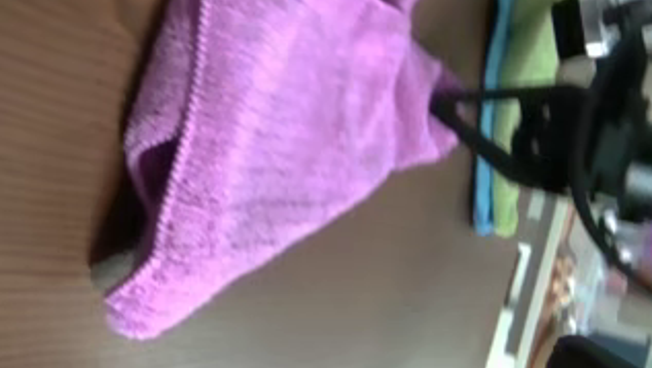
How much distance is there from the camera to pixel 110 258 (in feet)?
0.776

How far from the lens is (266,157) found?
0.280 meters

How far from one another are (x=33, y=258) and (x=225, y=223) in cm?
6.5

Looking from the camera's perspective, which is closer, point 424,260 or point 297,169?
point 297,169

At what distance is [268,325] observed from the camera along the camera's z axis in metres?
0.367

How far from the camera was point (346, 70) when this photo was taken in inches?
13.17

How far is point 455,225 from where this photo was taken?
0.657 m

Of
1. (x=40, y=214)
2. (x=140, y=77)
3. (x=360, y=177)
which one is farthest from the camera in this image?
(x=360, y=177)

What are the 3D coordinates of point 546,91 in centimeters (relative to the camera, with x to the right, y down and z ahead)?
(12.6, -5.5, 40.6)

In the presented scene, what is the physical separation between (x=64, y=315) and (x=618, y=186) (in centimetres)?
30.1

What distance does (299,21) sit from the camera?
0.869ft

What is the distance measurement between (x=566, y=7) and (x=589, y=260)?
1.032m

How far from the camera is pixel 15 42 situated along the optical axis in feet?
0.577

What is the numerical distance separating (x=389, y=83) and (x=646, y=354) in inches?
63.23

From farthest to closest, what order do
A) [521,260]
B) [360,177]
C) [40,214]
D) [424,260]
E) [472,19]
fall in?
1. [521,260]
2. [424,260]
3. [472,19]
4. [360,177]
5. [40,214]

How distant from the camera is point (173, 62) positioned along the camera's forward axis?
0.211 metres

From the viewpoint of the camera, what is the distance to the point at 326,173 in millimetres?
338

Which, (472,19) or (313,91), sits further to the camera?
(472,19)

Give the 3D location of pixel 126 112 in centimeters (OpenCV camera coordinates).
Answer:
(-6.9, -2.5, 22.3)

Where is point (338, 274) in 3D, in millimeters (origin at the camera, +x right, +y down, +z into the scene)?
(6, 56, 435)

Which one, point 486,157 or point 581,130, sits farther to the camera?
point 486,157

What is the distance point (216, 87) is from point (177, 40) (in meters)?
0.020

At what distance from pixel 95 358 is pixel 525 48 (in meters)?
0.496
